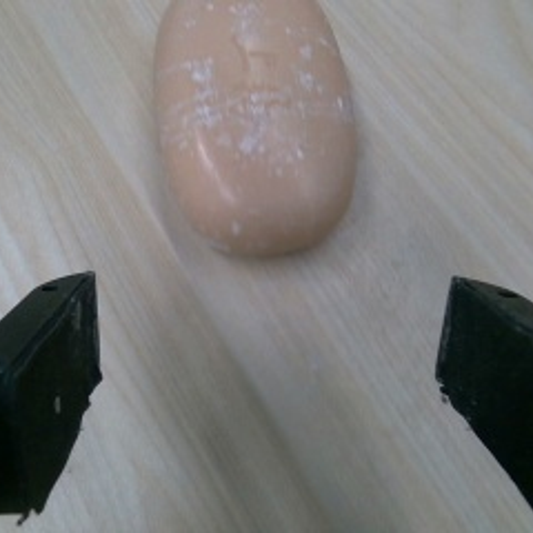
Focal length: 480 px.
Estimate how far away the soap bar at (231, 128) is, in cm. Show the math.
Actual size ≈ 5.7 cm
Edges: (161, 128), (356, 128)
Apparent size = 356 - 161 = 195 px
Distance = focal length * actual size / apparent size = 480 * 5.7 / 195 = 14.0 cm
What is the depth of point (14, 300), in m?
0.149
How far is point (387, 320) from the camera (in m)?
0.147
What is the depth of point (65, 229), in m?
0.155
